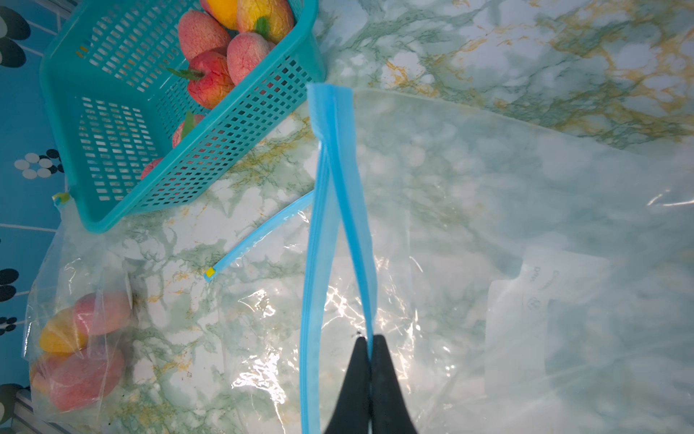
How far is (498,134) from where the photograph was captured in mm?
253

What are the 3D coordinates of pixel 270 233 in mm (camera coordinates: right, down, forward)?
(-118, 26, 320)

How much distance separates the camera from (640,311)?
0.695 ft

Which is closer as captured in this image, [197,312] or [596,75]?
[596,75]

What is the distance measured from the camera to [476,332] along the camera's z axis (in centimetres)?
24.6

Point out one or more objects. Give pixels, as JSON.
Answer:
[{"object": "clear zip-top bag", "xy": [488, 225]}]

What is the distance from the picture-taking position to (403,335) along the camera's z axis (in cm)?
26.5

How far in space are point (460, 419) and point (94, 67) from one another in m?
0.633

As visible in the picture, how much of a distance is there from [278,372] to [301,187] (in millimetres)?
221

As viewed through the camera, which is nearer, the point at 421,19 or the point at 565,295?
the point at 565,295

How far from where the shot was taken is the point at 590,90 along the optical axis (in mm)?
233

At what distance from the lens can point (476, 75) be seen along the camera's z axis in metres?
0.263

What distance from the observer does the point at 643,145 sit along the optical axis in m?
0.219

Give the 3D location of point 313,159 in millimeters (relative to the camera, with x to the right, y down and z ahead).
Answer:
(-60, -63, 311)

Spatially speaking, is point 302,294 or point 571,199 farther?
point 302,294

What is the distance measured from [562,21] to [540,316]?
0.901ft

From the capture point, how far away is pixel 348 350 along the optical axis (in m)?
0.282

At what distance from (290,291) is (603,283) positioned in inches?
12.69
